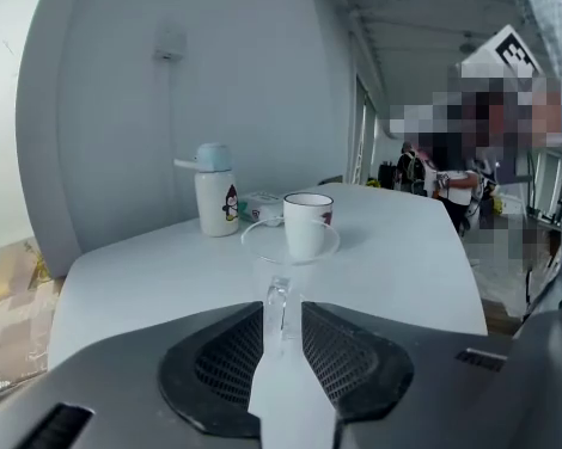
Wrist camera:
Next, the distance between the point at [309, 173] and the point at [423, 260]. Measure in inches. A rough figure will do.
38

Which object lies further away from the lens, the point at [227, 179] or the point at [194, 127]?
point at [194, 127]

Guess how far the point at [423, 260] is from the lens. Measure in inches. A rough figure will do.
11

